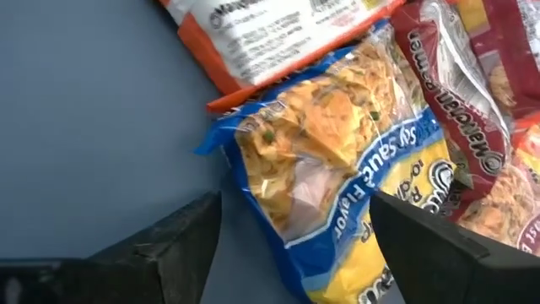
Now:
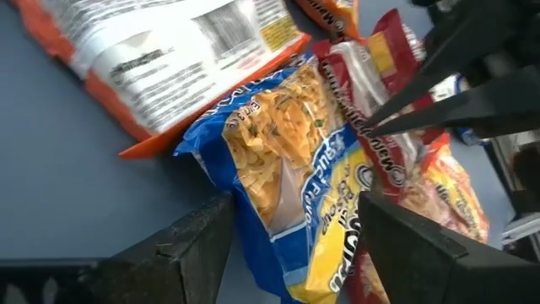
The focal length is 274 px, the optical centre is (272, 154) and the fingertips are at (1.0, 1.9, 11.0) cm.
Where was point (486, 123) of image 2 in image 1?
out of view
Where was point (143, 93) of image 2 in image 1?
[240, 39]
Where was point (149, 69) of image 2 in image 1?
[248, 14]
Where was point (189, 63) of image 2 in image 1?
[286, 12]
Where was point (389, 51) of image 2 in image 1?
[483, 4]
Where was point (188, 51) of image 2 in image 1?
out of view
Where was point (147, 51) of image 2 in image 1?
out of view
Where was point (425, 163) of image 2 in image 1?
[515, 142]
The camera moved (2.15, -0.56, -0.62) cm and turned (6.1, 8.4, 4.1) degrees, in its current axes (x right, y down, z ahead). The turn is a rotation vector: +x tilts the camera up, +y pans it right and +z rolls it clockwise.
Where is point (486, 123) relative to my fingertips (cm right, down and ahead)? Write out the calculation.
Match in image 1: out of view, so can't triangulate
Depth by eye ≈ 15.0 cm
Right of the camera ≈ 11.9 cm
Down from the camera ≈ -1.7 cm
From the fingertips = (right, down, depth) - fingertips = (11.9, -1.7, 15.0) - (1.0, 1.9, 11.0) = (10.9, -3.6, 4.0) cm
Would closing now pinch that exact spot? no
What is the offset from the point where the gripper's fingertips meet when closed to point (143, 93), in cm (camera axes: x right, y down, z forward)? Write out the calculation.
Match in image 1: (240, 39)
Lens distortion: small
Without the rotation = (240, 39) rotated by (-6.1, -8.4, -4.1) degrees = (193, 73)
Shift in x = 193 - 143 = 50 px
Pixels from centre = 193 - 272 = -79 px
Depth = (focal length · move right - pixels from centre · move ahead) / shift = (274 · 2.15 - (-79) · (-0.62)) / 50 = (589.1 - 48.98) / 50 = 540.12 / 50 = 10.8 cm
Right of the camera = (x - centre x) · depth / focal length = (143 - 272) · 10.8 / 274 = -5.1 cm
Down from the camera = (y - centre y) · depth / focal length = (93 - 154) · 10.8 / 274 = -2.4 cm
From the fingertips = (right, down, depth) - fingertips = (-5.1, -2.4, 10.8) - (1.0, 1.9, 11.0) = (-6.1, -4.3, -0.2) cm
Would closing now pinch that exact spot? no
